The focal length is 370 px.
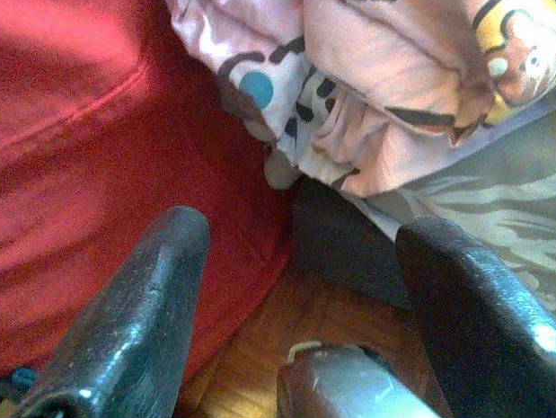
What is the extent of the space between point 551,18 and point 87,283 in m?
0.369

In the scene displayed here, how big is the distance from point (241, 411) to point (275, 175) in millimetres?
354

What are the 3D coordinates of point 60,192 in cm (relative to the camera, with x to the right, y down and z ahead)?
(-15.6, -1.2, 25.7)

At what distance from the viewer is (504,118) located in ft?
0.644

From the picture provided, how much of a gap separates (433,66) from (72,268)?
307 mm

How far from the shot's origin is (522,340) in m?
0.057

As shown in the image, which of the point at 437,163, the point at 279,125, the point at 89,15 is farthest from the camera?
the point at 279,125

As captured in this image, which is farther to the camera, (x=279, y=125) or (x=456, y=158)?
(x=279, y=125)

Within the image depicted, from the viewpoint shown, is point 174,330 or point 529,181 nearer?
point 174,330

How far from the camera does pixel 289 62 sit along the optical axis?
25.8 cm

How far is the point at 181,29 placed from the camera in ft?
0.873

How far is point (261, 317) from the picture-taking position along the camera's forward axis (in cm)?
59.3

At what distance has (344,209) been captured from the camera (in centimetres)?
42.9

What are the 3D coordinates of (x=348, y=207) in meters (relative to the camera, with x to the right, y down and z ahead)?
(0.083, -0.002, 0.429)

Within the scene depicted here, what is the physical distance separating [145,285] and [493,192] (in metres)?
0.304

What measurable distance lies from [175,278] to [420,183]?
29.3cm

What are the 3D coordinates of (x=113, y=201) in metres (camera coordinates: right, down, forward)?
(-0.141, -0.006, 0.306)

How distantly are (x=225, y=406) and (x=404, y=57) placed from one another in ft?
1.704

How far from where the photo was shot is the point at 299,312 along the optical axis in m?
0.597

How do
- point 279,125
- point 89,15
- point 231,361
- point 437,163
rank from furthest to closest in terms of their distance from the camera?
point 231,361
point 279,125
point 437,163
point 89,15

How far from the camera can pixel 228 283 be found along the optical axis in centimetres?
51.2

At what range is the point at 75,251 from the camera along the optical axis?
0.955 ft

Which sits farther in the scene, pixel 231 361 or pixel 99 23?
pixel 231 361
